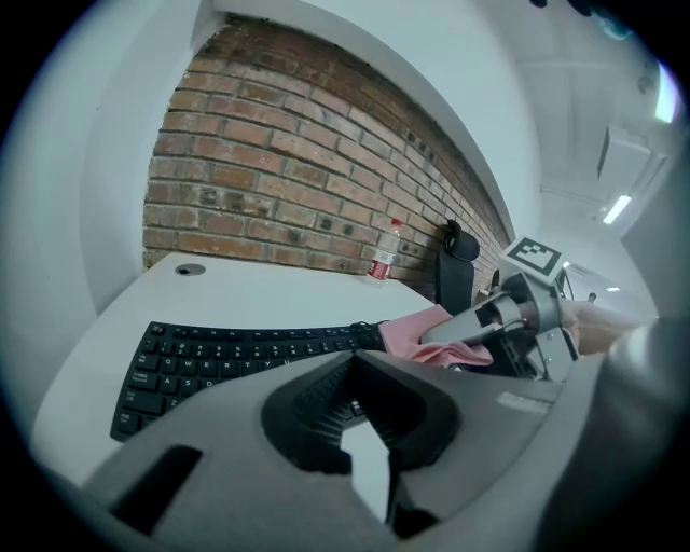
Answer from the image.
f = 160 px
From the camera, how far is the point at 377,126? Give it in cm.
Answer:
41.5
Say the depth of the point at 216,339. Give it in cm.
Answer:
13.5
Tell me the distance from the viewpoint to the point at 279,265. Give it in cm.
Answer:
45.4
Say the depth of the point at 406,270. Give it in cm.
Answer:
73.6
